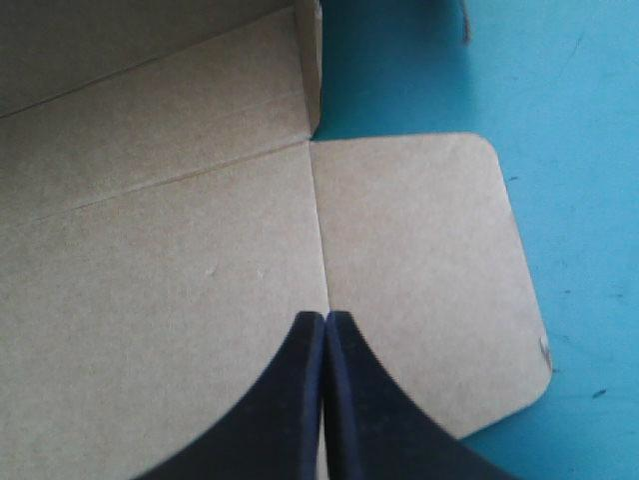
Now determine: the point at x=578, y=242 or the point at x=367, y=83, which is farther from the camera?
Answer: The point at x=367, y=83
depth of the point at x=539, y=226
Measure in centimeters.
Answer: About 23.2 cm
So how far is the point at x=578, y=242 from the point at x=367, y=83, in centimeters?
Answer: About 14.0 cm
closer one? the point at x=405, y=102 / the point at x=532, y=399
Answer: The point at x=532, y=399
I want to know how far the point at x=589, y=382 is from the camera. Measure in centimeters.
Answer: About 20.7 cm
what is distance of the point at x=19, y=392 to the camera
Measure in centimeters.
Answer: About 30.5 cm
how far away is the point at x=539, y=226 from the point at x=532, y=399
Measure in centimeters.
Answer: About 7.7 cm
